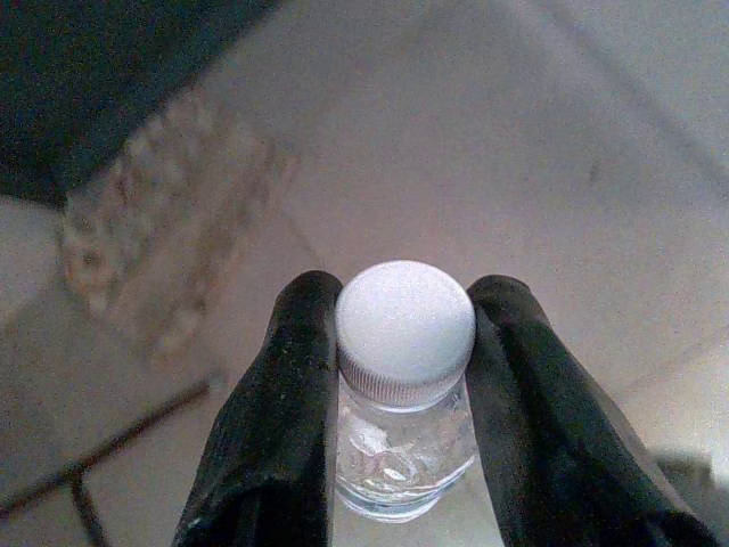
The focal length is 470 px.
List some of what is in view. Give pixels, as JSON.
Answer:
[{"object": "clear bottle", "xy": [404, 449]}]

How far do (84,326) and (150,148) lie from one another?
34.3 cm

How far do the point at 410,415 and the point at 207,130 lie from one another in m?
0.790

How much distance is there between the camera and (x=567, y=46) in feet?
2.096

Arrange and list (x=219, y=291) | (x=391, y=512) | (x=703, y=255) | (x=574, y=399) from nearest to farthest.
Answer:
(x=574, y=399) < (x=391, y=512) < (x=703, y=255) < (x=219, y=291)

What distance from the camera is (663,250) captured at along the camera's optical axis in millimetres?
598

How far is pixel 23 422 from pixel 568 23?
1.132 meters

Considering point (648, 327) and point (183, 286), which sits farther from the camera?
point (183, 286)

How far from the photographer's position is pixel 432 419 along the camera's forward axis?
97 mm

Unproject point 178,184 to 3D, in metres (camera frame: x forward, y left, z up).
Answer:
(0.777, 0.323, 0.150)

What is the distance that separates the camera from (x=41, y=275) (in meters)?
0.817

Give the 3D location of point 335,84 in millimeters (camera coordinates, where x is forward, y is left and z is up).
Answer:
(760, 54, 311)

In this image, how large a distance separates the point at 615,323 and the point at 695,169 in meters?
0.220

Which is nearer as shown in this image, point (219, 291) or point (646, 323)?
point (646, 323)

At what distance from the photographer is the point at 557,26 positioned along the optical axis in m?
0.639

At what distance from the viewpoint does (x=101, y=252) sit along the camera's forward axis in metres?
0.796

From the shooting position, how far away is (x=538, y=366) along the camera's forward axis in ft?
0.219

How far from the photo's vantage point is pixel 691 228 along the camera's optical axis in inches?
23.26
